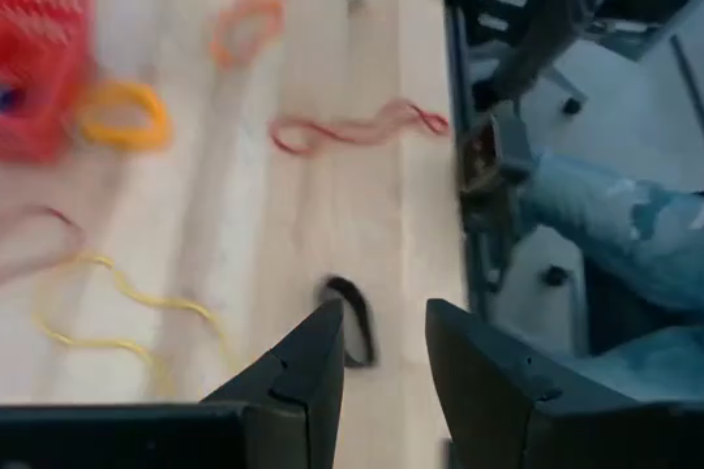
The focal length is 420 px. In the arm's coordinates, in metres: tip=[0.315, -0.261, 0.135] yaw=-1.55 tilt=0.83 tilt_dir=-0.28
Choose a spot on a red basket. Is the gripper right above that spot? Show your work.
Red basket: at (33, 56)
Where the gripper would land: (290, 375)
Error right in the picture ~ -0.168 m
Error up in the picture ~ 0.179 m
Picture right, in the arm's axes = (cos(yaw), sin(yaw)) = (cos(-1.55), sin(-1.55)) = (0.021, -1.000)
Picture up, in the arm's axes = (-sin(yaw), cos(yaw)) = (1.000, 0.021)
Move = error right * picture right + error up * picture up = -0.168 * (0.021, -1.000) + 0.179 * (1.000, 0.021) = (0.175, 0.172) m
Goal = tip + move = (0.315, -0.261) + (0.175, 0.172) = (0.490, -0.089) m
Distance to move = sqrt(0.175**2 + 0.172**2) = 0.245 m
Lined up (within 0.02 m)? 0.245 >= 0.02, so no
